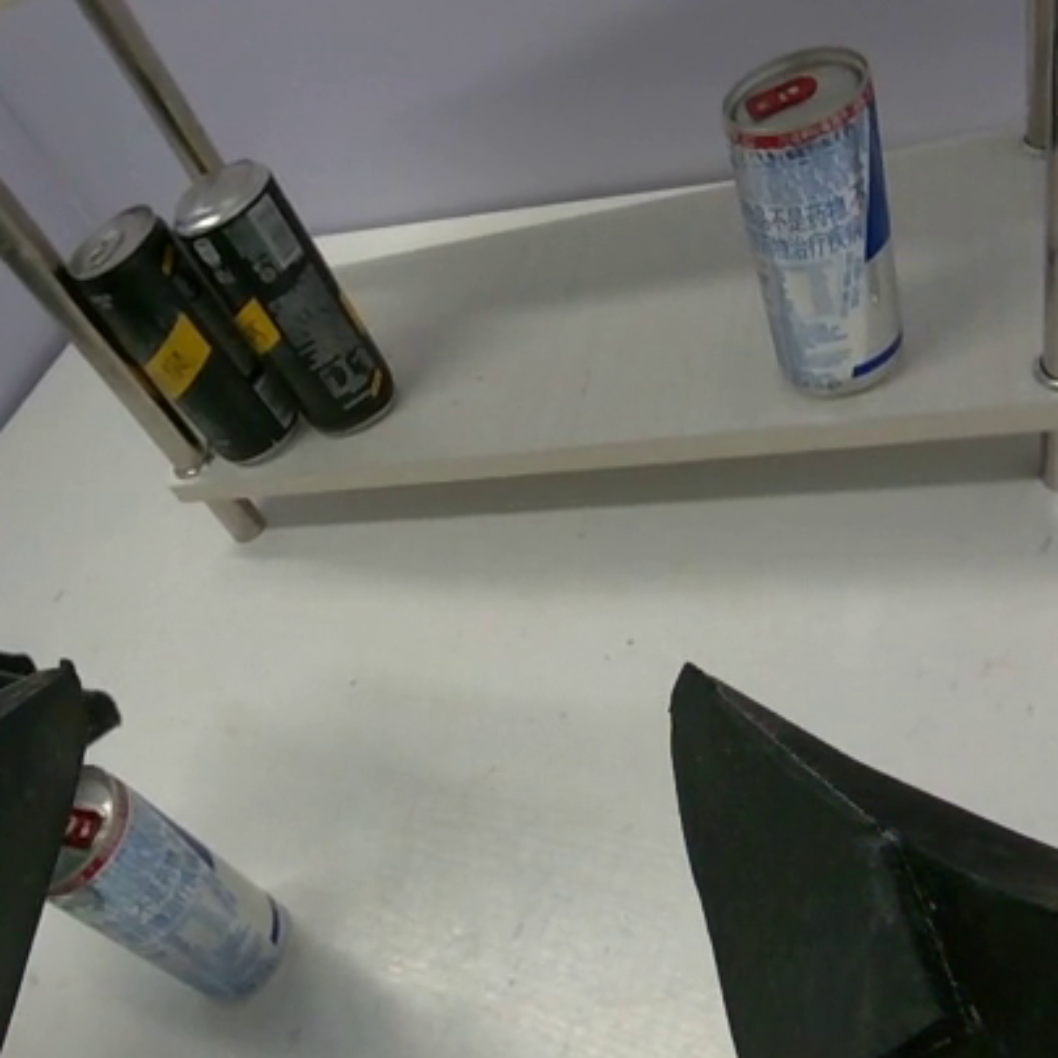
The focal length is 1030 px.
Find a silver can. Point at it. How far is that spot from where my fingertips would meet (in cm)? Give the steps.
Where the fingertips would meet: at (372, 697), depth ≈ 14.9 cm
Silver can: at (802, 132), depth ≈ 36.1 cm
Ahead = object depth − fingertip depth = 36.1 − 14.9 = 21.2 cm
Right of the fingertips ≈ 14.4 cm
Down from the fingertips ≈ -17.3 cm
Straight-line distance = √(ahead² + right² + down²) = √(21.2² + 14.4² + (-17.3)²) = 30.9 cm
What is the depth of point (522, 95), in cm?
70.2
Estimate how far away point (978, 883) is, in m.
0.072
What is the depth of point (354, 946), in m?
0.458
